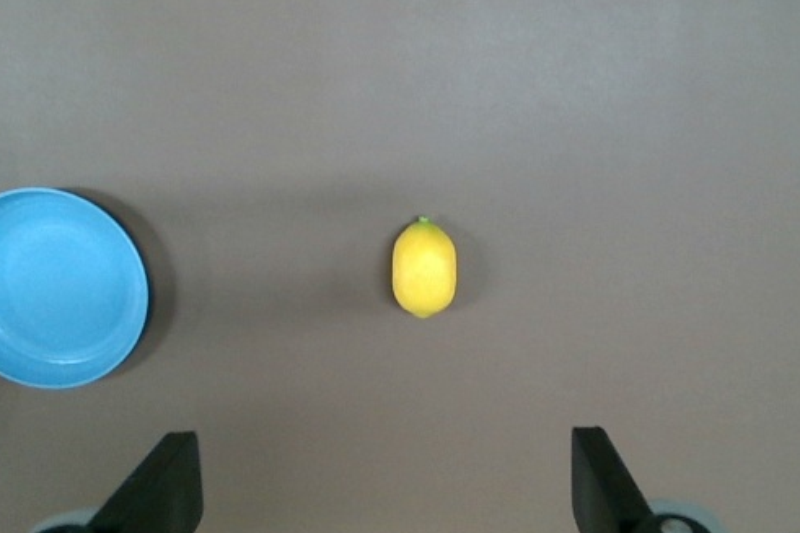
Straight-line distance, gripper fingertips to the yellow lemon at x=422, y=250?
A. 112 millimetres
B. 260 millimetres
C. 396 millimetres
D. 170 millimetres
C
